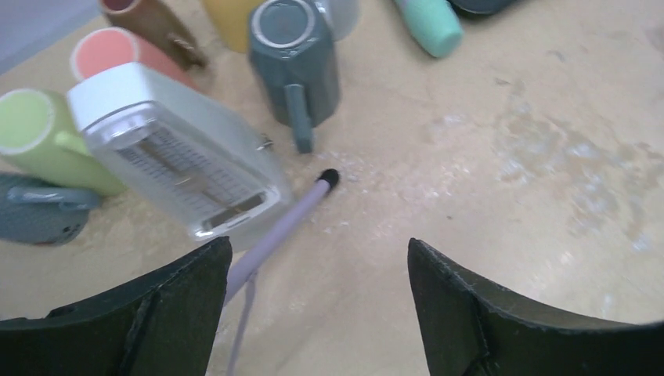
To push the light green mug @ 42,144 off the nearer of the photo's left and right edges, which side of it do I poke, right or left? right
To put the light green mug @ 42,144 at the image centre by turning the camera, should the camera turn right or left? left
